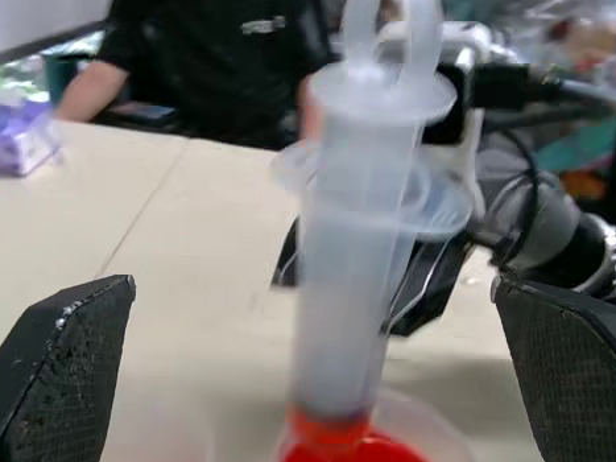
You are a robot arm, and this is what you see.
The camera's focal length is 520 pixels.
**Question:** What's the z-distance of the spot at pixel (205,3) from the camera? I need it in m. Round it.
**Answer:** 1.07

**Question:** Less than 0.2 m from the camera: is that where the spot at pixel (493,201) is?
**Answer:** no

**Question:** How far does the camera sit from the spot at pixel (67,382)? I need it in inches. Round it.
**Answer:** 3

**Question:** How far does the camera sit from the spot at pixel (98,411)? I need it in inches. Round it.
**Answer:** 3

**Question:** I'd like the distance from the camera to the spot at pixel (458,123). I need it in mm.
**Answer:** 215

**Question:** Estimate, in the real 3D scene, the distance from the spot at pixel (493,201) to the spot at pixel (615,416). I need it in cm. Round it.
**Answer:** 25

